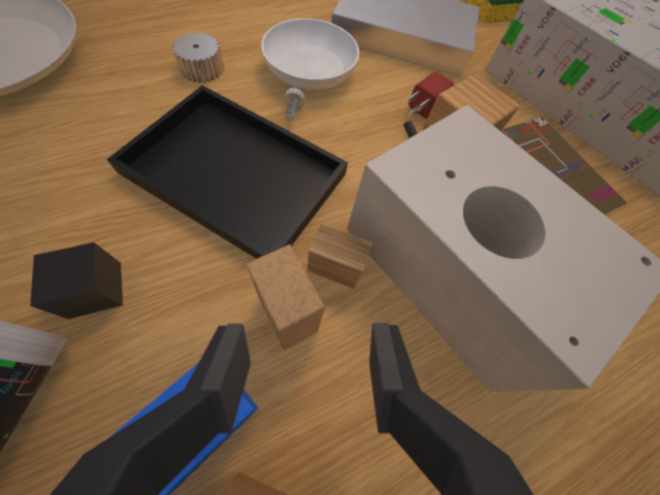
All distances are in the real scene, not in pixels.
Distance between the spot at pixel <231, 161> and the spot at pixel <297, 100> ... 8.6 cm
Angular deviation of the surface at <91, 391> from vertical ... 90°
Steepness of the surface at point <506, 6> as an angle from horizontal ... 89°
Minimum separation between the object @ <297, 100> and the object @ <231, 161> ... 1.6 cm
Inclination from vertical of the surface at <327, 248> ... 90°
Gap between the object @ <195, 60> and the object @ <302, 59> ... 3.9 cm
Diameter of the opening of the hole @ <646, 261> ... 0.6 cm
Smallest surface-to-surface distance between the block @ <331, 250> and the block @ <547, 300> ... 0.8 cm
